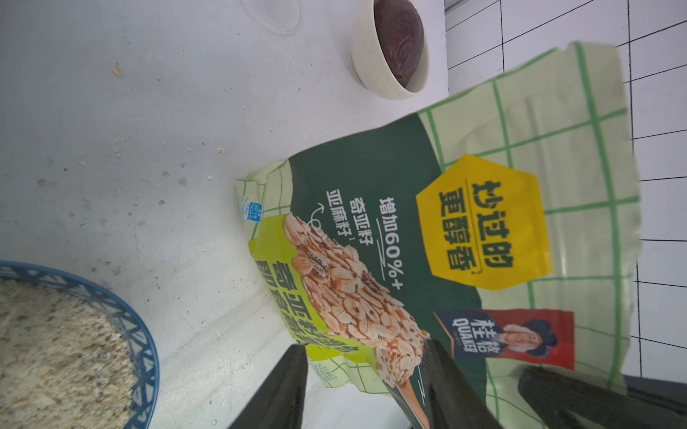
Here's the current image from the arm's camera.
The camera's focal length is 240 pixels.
- Measure the sideways offset of the oat pouch from the jaws.
A. right by 32 mm
B. left by 32 mm
- A.
- Fingertips: closer than 290 mm to the bowl at x=77, y=286?
A. No
B. Yes
- B.
- How much distance separates the camera from the oat pouch?
A. 150 mm
B. 77 mm
- B.
